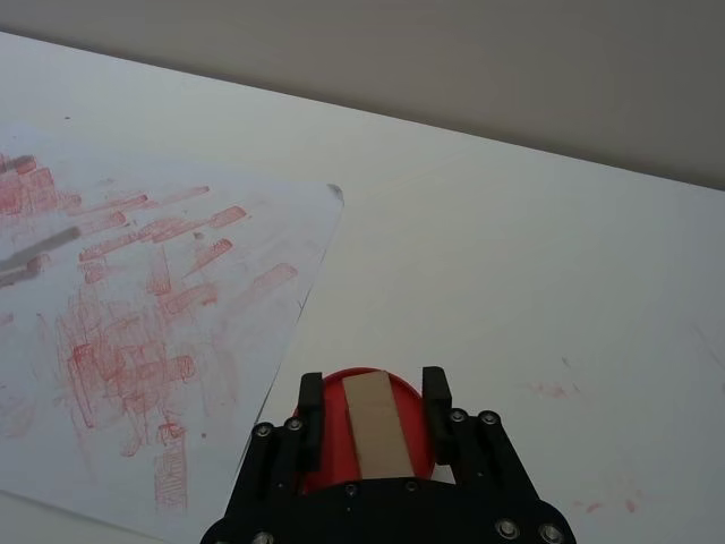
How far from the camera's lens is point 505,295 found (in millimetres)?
247

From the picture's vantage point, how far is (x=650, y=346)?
0.765ft

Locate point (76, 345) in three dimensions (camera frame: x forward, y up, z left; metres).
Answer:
(0.217, -0.036, 0.142)

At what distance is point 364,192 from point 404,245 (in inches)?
1.92

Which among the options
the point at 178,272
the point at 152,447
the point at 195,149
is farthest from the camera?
the point at 195,149

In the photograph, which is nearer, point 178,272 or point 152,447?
point 152,447

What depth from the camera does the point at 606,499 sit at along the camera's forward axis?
0.188 meters

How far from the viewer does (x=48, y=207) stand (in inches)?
10.62

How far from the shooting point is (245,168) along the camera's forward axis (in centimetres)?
29.6

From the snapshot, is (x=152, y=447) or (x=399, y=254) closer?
(x=152, y=447)

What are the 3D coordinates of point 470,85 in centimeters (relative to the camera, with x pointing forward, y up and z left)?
(31.0, 13.1, -7.4)

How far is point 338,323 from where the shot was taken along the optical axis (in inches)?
9.14

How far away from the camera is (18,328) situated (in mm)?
222

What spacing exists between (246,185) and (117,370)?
0.135 meters

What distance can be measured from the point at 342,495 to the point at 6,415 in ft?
0.585

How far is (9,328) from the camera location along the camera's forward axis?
0.222 metres

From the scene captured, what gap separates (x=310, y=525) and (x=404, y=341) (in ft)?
0.443

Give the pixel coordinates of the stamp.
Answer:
[377, 426]
